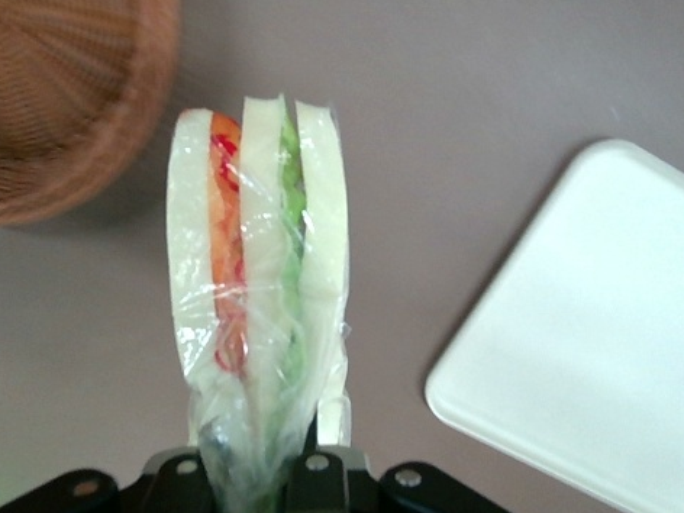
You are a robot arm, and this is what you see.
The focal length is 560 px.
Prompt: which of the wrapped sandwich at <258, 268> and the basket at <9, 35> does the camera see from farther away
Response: basket

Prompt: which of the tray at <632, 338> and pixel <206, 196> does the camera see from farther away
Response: tray at <632, 338>

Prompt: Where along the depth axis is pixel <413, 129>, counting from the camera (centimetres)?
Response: 41.2

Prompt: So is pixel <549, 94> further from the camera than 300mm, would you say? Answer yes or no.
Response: yes

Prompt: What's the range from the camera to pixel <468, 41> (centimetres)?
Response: 39.0

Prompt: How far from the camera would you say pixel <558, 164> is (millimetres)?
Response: 416

